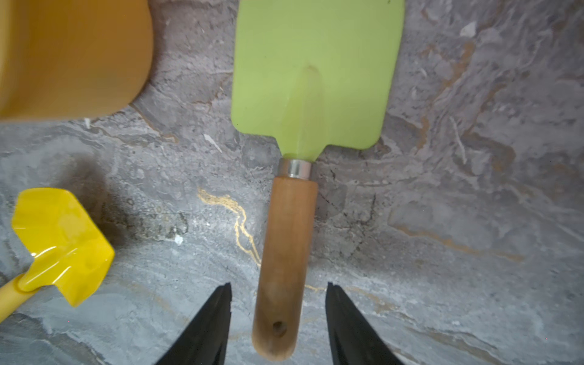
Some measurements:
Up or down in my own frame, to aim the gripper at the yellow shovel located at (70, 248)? Move down.
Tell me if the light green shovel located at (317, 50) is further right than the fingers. Yes.
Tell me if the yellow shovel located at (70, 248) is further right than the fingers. No.
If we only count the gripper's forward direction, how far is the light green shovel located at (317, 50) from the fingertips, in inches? About 2.0in, forward only.
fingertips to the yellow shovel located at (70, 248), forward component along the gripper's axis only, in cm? 5.0cm from the fingertips.
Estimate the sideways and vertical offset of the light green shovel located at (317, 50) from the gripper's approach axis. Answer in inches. It's 0.7in to the right and 3.8in up.
